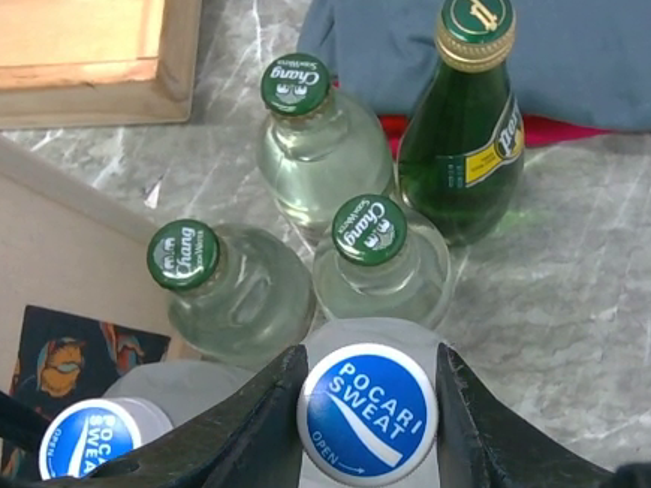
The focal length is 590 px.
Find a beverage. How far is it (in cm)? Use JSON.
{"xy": [461, 147], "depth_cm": 26.0}
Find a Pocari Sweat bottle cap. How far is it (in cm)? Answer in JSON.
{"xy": [368, 413], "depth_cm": 12.3}
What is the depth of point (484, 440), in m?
0.086
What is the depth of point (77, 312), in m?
0.252
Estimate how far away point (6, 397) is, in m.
0.179
